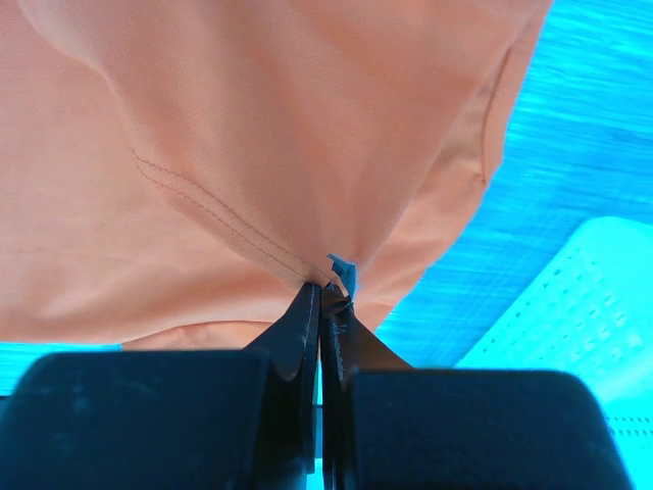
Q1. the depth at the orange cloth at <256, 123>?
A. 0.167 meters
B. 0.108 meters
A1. A.

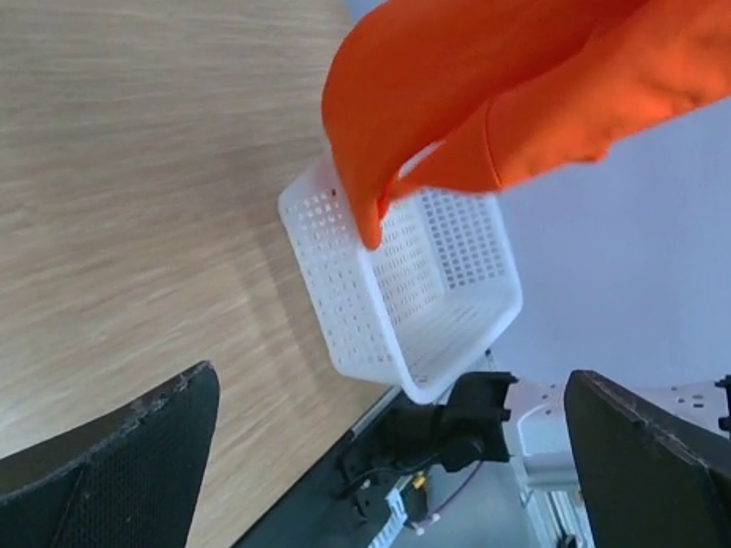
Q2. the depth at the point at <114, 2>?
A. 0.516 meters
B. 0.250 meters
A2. A.

